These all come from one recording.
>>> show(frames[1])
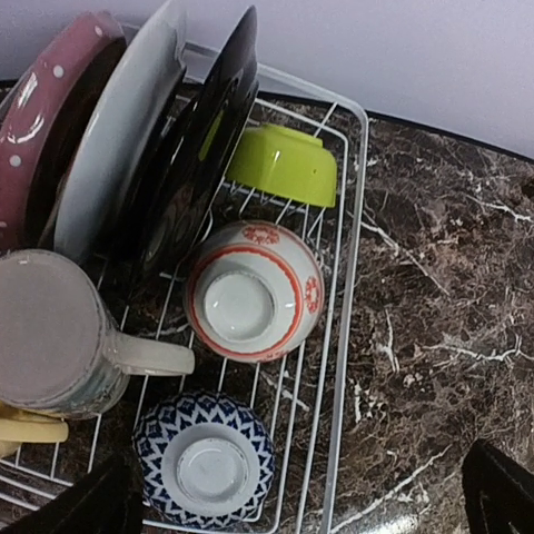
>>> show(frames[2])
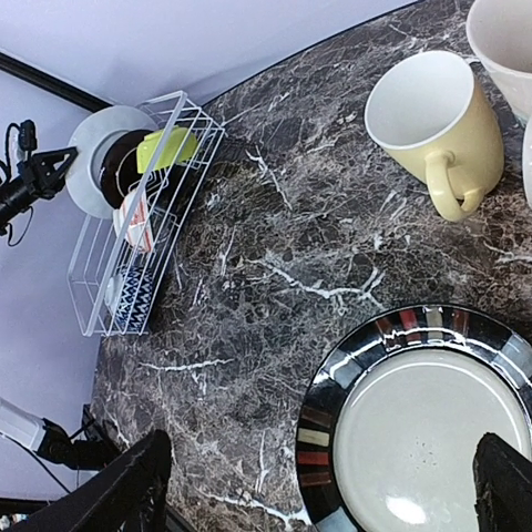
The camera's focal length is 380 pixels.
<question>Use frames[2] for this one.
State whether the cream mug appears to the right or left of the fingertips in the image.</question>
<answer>right</answer>
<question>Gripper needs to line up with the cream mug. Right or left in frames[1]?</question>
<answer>left</answer>
